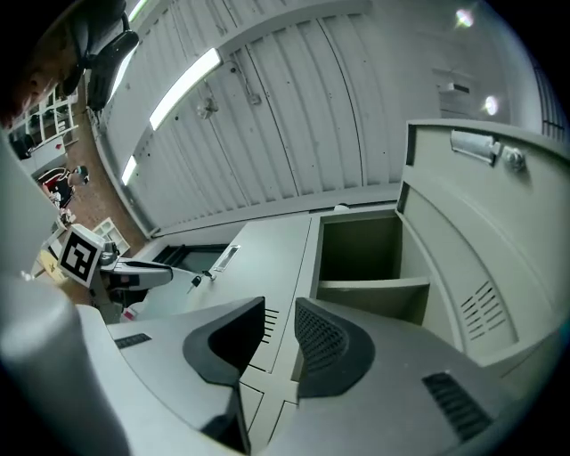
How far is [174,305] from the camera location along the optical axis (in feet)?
4.431

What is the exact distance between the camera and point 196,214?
7.766 ft

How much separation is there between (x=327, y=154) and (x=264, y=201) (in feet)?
3.160

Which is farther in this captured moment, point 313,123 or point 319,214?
point 313,123

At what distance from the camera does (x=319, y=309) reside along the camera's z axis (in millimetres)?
82

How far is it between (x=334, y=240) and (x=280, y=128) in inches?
51.14

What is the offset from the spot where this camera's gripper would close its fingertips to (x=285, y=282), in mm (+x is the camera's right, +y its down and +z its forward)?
(18, 54, 165)

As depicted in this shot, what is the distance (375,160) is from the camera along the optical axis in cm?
108.2

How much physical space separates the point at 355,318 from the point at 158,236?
484.7 centimetres

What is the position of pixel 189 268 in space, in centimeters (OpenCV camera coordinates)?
(-161.1, 65.5, 208.0)

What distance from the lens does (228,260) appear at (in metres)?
0.379

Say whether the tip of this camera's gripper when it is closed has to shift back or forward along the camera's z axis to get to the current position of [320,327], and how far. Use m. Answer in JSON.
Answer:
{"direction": "back", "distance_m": 0.031}

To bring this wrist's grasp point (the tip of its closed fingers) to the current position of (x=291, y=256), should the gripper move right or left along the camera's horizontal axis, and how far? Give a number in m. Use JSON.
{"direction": "right", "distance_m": 0.035}

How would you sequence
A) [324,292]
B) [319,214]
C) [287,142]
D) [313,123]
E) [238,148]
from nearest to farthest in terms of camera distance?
[324,292], [319,214], [313,123], [287,142], [238,148]

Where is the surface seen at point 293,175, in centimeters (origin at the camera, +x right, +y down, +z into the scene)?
(14.9, -63.9, 144.5)

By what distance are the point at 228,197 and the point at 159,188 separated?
189.5 cm

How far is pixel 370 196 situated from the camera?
1.168 m

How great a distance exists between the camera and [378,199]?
3.720ft

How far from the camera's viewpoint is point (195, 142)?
146.4 centimetres

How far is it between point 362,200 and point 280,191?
3.065 feet

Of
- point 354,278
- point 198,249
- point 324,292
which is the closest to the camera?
point 324,292

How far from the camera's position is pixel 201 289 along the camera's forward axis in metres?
0.311

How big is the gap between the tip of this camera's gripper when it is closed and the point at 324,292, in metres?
0.234

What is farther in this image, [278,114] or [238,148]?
[238,148]

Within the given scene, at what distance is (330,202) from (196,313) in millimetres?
1428

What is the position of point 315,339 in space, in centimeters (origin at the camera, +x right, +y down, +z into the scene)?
(2.5, 7.7, 7.9)

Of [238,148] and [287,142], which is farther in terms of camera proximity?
[238,148]
